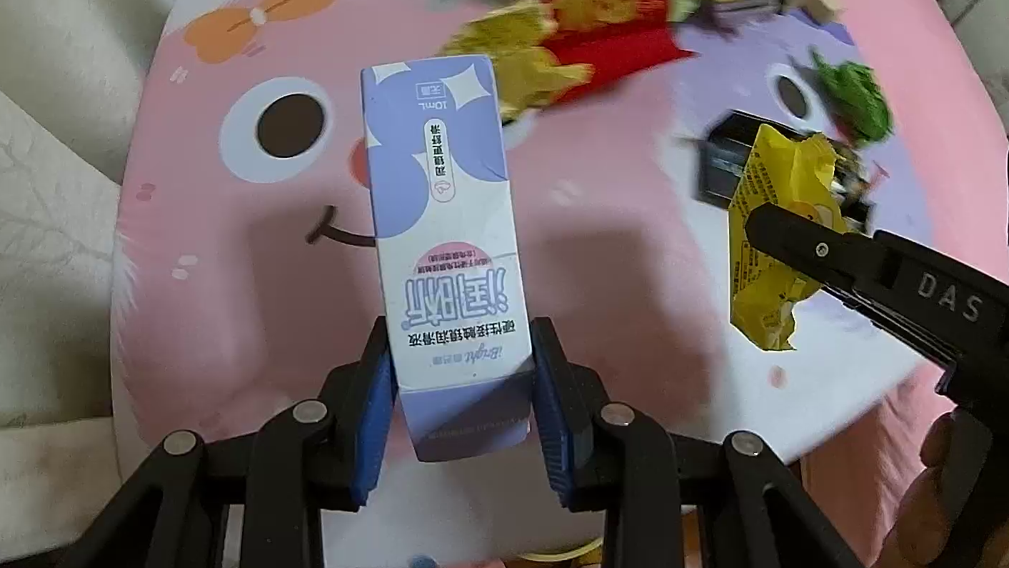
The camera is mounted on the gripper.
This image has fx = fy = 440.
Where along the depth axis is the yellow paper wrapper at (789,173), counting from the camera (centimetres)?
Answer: 14.1 cm.
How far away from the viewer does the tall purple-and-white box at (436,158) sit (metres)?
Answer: Maybe 0.111 m.
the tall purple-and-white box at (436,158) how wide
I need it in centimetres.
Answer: Probably around 3.4 cm.
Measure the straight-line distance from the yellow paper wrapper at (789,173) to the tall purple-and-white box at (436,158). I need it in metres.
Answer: About 0.143 m.
